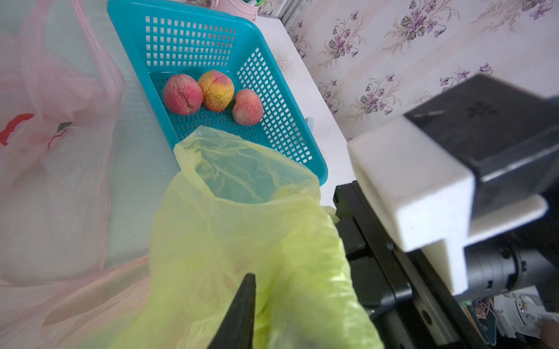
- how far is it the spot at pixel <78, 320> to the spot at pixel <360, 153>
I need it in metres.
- 0.34 metres
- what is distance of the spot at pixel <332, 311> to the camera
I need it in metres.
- 0.07 metres
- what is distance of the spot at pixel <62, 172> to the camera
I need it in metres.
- 0.25 metres
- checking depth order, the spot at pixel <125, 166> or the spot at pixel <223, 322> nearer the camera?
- The spot at pixel <223, 322>
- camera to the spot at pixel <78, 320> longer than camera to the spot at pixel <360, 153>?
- Yep
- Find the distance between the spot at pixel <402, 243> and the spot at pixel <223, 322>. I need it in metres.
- 0.06 metres
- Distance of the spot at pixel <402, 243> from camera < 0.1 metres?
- Yep
